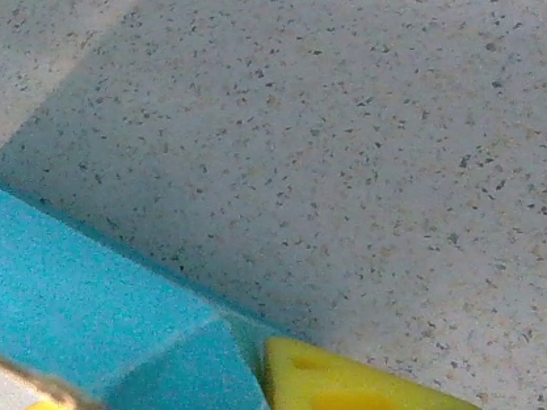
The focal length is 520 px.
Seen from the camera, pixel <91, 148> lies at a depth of 24.8 cm.
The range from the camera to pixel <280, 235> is 22.2 cm.
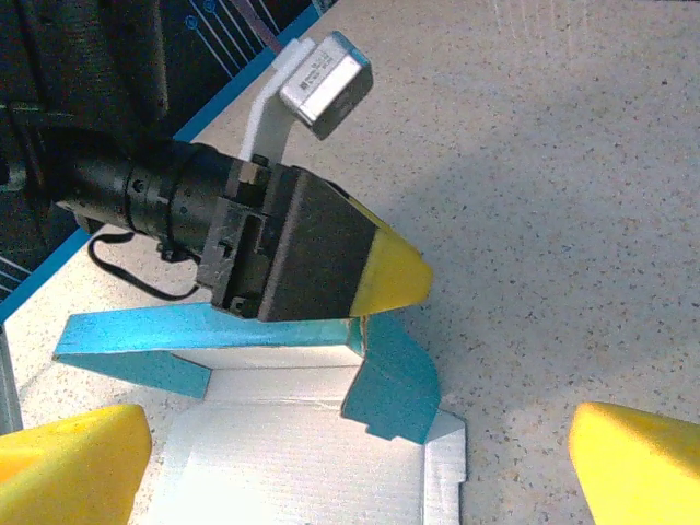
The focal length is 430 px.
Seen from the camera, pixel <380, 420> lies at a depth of 21.2 cm.
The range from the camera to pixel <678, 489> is 6.3 cm.
